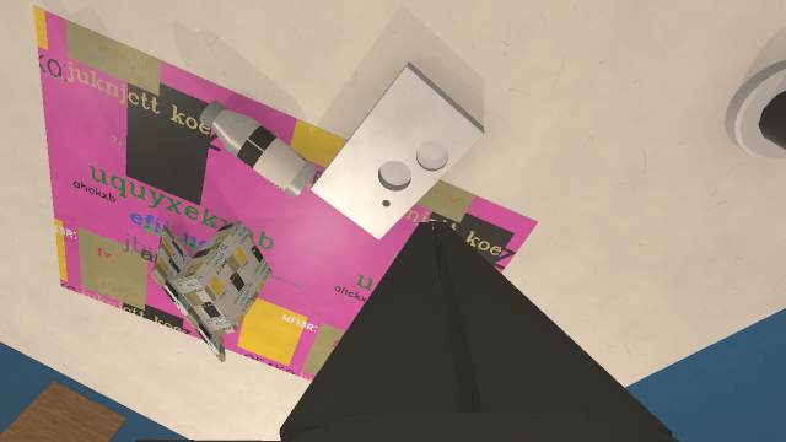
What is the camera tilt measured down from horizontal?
57°.

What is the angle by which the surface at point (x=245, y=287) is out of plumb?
0°.

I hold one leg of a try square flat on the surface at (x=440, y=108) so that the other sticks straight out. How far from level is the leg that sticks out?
90°.

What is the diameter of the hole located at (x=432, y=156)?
3.4 cm.

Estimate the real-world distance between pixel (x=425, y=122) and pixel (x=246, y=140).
19.3 cm.

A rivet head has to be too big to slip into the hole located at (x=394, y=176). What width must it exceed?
3.8 cm.

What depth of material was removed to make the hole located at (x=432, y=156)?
0.6 cm.

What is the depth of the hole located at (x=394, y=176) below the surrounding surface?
1.5 cm.

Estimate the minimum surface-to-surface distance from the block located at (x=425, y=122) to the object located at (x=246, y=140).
0.7 cm.

